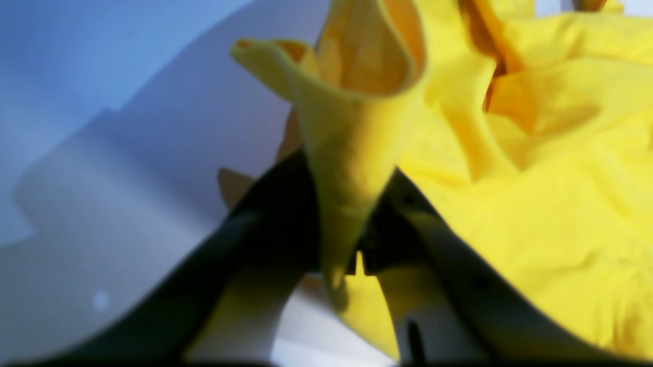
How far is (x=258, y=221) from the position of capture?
0.078 meters

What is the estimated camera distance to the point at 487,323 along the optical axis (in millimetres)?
55

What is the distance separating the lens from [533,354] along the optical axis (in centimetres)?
5.0

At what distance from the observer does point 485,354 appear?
51 millimetres

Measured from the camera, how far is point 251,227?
0.252ft
